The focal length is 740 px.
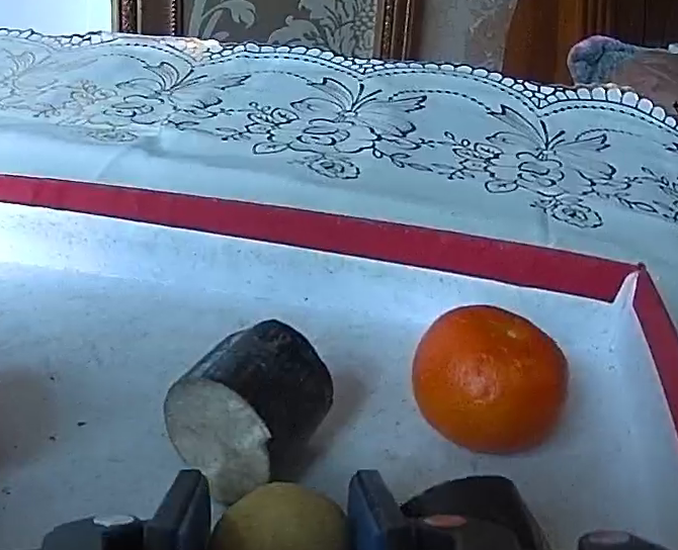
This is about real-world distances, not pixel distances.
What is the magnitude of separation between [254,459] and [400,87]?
14.38 inches

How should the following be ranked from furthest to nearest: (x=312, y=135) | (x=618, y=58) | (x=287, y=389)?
(x=618, y=58)
(x=312, y=135)
(x=287, y=389)

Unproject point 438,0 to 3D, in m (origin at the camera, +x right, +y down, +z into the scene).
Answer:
(0.153, -0.410, 1.073)

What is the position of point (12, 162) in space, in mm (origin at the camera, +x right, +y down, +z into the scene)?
(-165, -59, 356)

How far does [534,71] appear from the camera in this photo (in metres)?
1.129

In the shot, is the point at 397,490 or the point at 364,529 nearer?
the point at 364,529

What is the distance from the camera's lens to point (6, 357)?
222 millimetres

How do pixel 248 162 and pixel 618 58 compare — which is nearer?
pixel 248 162

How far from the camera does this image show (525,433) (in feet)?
0.640

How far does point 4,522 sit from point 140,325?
0.090 metres

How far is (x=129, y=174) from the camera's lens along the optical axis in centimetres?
34.9

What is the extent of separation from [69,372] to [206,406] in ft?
0.222

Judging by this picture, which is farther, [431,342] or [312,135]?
[312,135]

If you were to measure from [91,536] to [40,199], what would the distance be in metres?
0.199

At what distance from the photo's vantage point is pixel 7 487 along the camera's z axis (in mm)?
177

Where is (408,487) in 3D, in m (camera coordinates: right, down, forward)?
(0.019, 0.055, 0.191)

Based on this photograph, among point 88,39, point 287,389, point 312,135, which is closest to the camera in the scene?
point 287,389

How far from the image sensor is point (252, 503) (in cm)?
12.7

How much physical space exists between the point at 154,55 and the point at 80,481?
0.417 meters

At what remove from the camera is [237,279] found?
0.258 m

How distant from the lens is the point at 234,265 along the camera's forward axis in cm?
25.7

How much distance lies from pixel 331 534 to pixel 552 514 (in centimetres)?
8.6

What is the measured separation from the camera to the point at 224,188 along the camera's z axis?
1.123 ft
